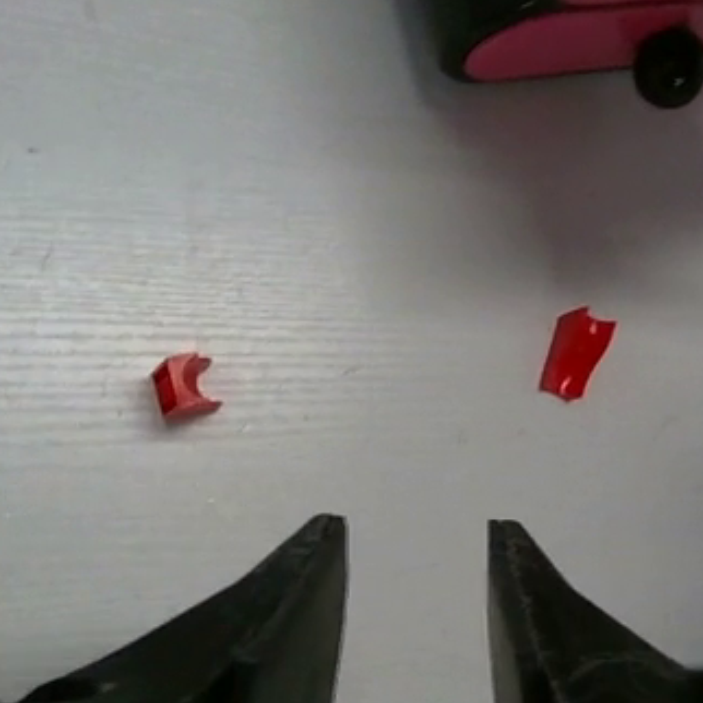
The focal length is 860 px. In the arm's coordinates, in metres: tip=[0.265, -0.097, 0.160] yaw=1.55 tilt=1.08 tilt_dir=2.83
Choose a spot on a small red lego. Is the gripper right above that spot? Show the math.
Small red lego: pixel (184, 385)
Where the gripper would land: (213, 539)
Error right in the image ≈ -0.015 m
Error up in the image ≈ 0.046 m
Image right, in the arm's axes = (cos(yaw), sin(yaw)) = (cos(1.55), sin(1.55)) = (0.021, 1.000)
Image up, in the arm's axes = (-sin(yaw), cos(yaw)) = (-1.000, 0.021)
Move = error right × image right + error up × image up = -0.015 × (0.021, 1.000) + 0.046 × (-1.000, 0.021) = (-0.046, -0.014) m
Goal = tip + move = (0.265, -0.097) + (-0.046, -0.014) = (0.219, -0.111) m
Length of the move = √((-0.046)² + (-0.014)²) = 0.048 m
Lined up (within 0.02 m)? 0.048 ≥ 0.02, so no
